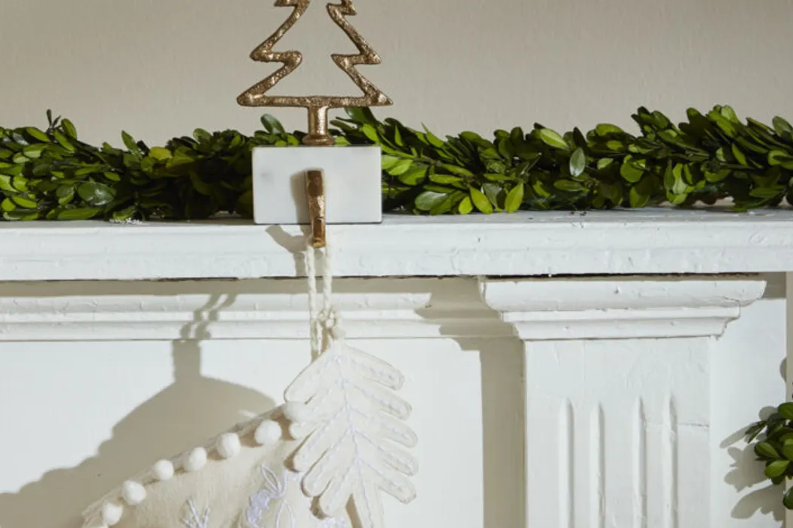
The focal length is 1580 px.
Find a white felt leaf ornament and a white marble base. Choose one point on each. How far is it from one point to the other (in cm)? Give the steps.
White felt leaf ornament: pixel (351, 435), depth ≈ 100.6 cm
White marble base: pixel (337, 182), depth ≈ 101.2 cm
Gap in the image plane ≈ 16.1 cm
Depth gap = 101.2 - 100.6 = 0.6 cm
Total distance = √(gap in the image plane² + depth gap²) = √(16.1² + 0.6²) = 16.1 cm
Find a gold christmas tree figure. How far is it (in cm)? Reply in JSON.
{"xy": [297, 58], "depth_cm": 104.6}
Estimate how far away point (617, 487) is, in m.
1.03
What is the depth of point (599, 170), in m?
1.07
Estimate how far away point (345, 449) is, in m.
1.00
